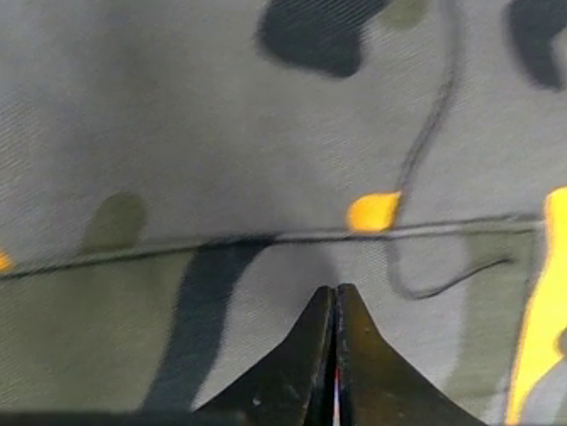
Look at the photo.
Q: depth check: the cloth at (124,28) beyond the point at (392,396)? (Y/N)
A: Y
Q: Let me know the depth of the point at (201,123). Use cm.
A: roughly 16.0 centimetres
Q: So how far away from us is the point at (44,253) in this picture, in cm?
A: roughly 15.8 centimetres
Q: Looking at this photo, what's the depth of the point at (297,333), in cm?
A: roughly 11.4 centimetres
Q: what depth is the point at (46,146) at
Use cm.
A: roughly 15.1 centimetres
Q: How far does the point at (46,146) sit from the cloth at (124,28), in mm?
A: roughly 31 millimetres
